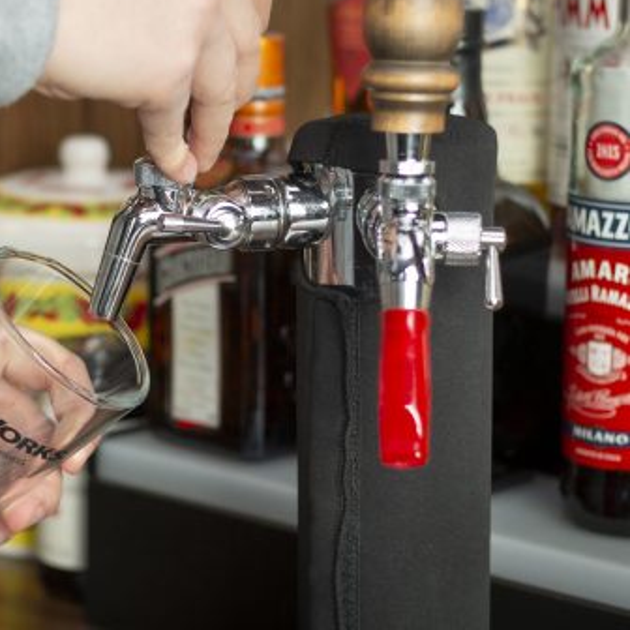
- the surface at (422, 57) depth: 107 cm
- the surface at (584, 107) vs the white ceramic jar at (40, 222) closest: the surface at (584, 107)
- the liquor bottle at (522, 306) range from camera: 137 cm
- lens-to-bottle cap at (265, 92) distance: 141 cm
- the surface at (10, 349) camera distance: 112 cm
